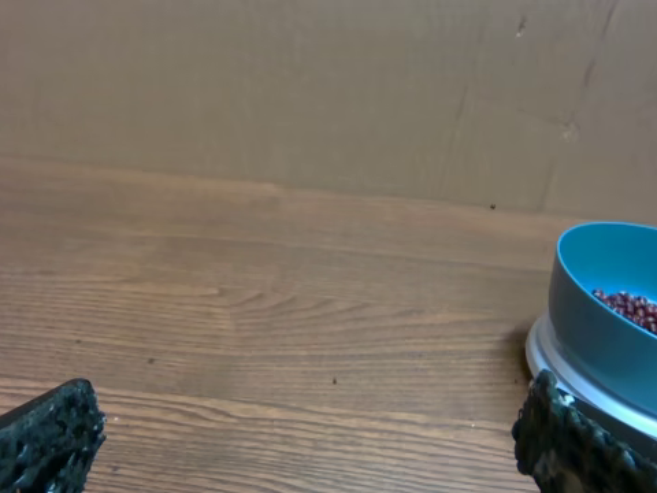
(1) What's the distance to point (364, 181) from the camera position?
Solution: 24.0 inches.
(2) What's the distance to point (200, 129) from the camera position?
Solution: 22.7 inches.
(3) What's the distance to point (81, 251) from the camera position?
Solution: 16.5 inches.
(4) What's the distance to point (312, 233) from the camera position?
Solution: 19.7 inches.
